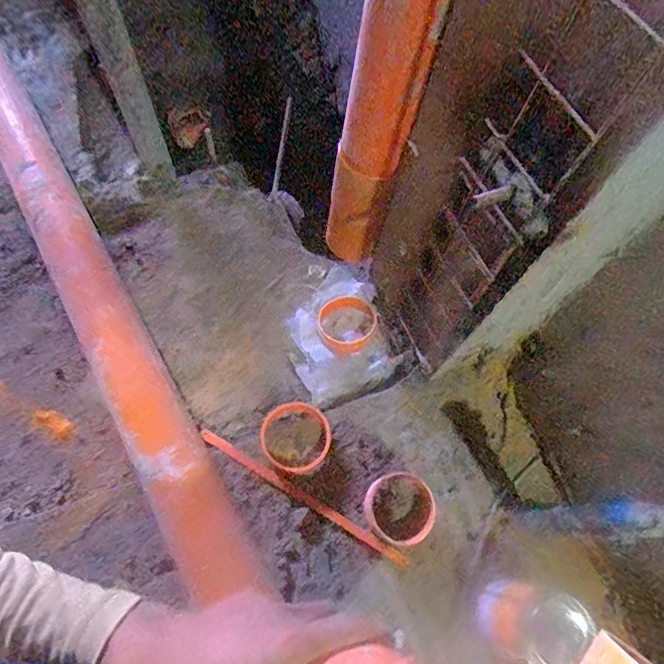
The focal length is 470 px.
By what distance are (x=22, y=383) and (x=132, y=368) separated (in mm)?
220

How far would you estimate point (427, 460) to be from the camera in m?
0.63

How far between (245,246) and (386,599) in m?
0.56

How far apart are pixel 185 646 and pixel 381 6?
1.641 feet

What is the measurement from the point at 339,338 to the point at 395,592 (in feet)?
1.12

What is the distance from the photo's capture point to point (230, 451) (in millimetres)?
610

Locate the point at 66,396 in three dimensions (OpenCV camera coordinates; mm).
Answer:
(-368, 89, 647)

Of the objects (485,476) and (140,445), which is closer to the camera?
(140,445)

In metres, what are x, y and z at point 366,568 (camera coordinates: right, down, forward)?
(0.043, 0.289, 0.570)

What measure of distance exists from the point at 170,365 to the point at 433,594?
0.46m

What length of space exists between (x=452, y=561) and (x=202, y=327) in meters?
0.47

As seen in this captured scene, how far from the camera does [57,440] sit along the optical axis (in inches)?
24.86

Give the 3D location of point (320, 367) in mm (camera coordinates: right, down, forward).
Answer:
(-17, 51, 676)

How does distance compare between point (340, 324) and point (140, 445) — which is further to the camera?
point (340, 324)

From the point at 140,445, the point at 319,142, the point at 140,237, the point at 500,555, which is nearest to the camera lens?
the point at 140,445

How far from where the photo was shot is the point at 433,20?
1.269ft

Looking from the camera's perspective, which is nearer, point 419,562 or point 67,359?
point 419,562

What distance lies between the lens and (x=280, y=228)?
2.681 feet

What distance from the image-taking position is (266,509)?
582mm

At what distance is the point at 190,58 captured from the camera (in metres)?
0.67

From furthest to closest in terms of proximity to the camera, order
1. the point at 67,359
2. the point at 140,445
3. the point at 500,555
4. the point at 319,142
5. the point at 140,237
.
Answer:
the point at 319,142
the point at 140,237
the point at 67,359
the point at 500,555
the point at 140,445

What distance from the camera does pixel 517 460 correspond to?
2.083 feet

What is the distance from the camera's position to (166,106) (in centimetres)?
73.8
